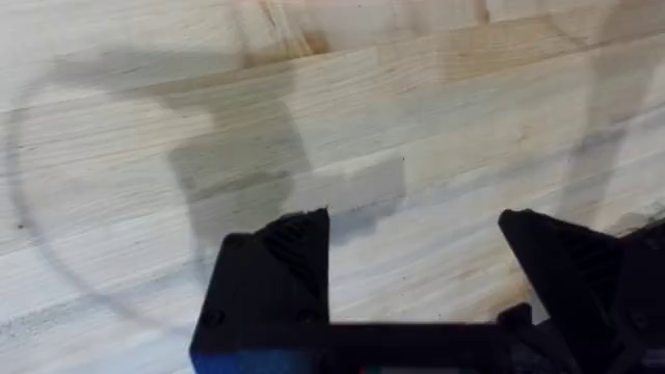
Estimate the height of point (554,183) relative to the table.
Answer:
0.0 inches
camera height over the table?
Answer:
12.2 inches
